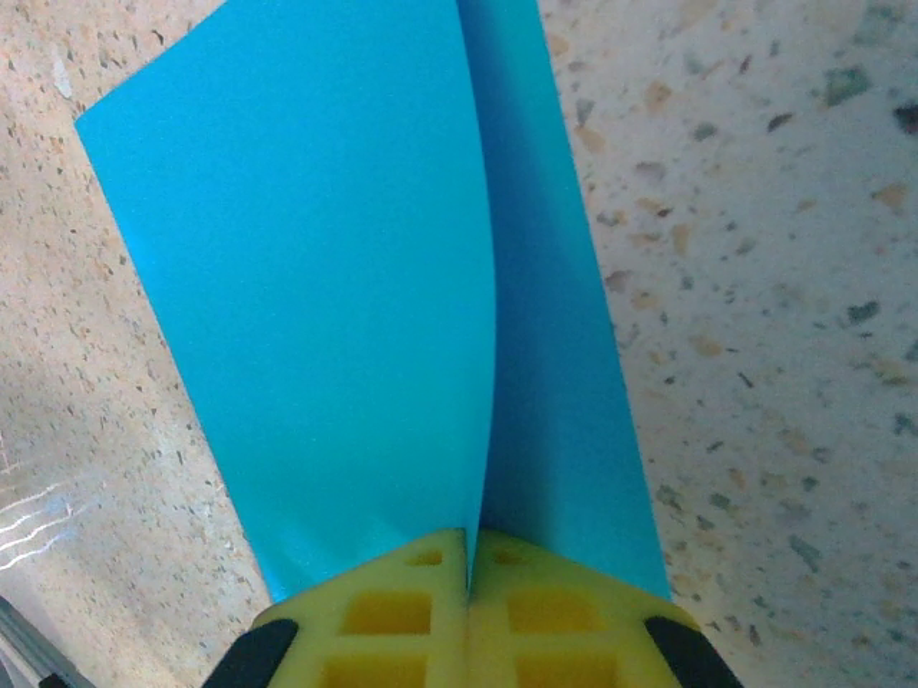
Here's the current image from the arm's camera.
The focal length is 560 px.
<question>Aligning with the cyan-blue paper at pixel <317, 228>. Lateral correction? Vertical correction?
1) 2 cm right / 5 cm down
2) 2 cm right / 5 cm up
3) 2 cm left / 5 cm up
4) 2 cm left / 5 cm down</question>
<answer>3</answer>
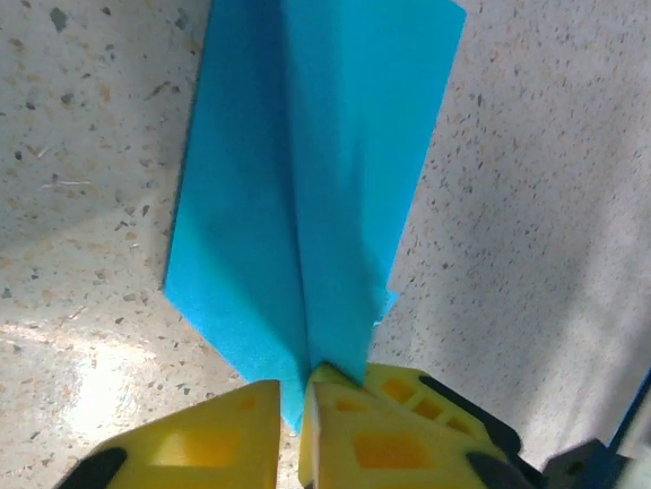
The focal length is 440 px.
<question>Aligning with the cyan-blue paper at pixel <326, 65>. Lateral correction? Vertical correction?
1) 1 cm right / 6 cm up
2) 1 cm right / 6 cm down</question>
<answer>1</answer>
